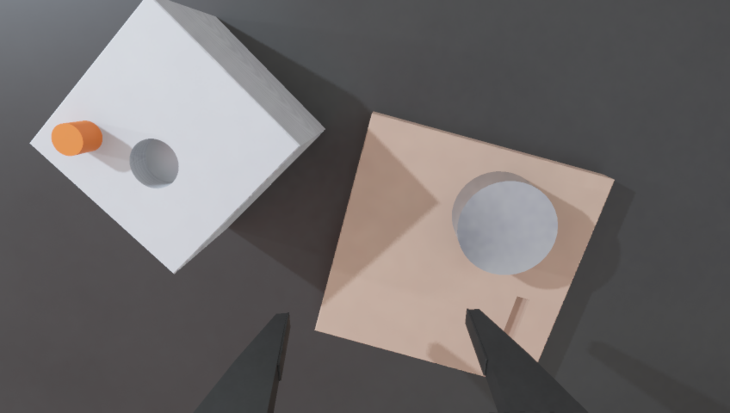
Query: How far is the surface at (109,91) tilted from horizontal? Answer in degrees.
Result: around 0 degrees
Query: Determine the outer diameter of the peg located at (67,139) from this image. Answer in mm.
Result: around 12 millimetres
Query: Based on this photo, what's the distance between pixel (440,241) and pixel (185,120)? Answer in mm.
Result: around 133 millimetres
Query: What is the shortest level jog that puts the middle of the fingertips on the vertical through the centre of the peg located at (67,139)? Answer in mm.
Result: around 137 millimetres
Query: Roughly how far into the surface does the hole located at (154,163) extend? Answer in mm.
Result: around 13 millimetres
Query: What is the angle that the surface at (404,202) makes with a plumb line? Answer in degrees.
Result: around 90 degrees
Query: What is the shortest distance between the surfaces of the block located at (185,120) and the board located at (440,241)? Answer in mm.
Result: around 22 millimetres
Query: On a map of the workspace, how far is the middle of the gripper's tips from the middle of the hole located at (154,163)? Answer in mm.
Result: around 110 millimetres
